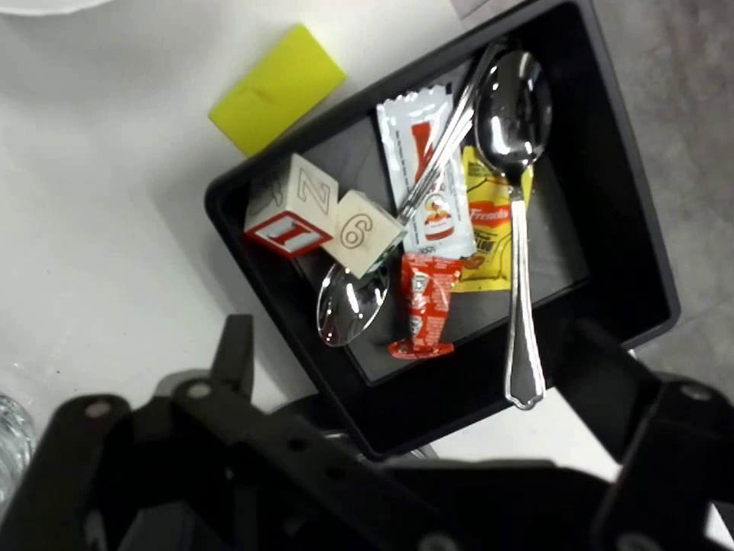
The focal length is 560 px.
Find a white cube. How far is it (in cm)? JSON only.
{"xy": [290, 211], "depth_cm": 22.9}
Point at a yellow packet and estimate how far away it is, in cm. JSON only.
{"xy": [488, 192], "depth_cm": 27.9}
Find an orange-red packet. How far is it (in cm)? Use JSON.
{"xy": [430, 272], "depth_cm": 28.7}
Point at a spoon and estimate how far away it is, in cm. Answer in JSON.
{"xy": [511, 125], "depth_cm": 25.6}
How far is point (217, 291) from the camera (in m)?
0.307
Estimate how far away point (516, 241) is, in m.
0.280
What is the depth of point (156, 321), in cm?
31.3
